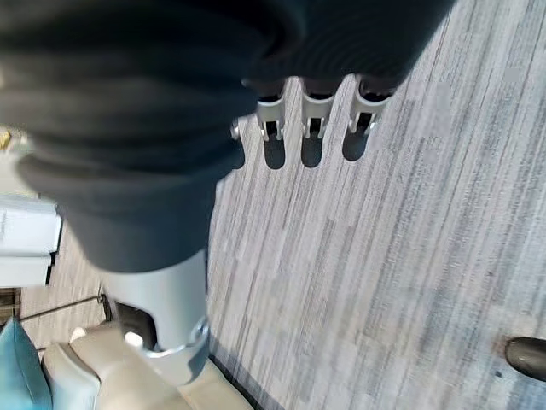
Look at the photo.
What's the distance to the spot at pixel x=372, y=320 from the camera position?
0.652 m
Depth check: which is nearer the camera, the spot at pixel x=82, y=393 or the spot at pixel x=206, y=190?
The spot at pixel x=206, y=190
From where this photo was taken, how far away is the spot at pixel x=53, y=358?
0.880 m
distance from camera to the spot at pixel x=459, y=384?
0.530 m
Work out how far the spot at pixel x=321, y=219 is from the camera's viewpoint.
0.772 m
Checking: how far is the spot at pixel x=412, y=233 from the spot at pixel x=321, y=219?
0.237 m
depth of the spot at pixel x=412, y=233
0.606 m
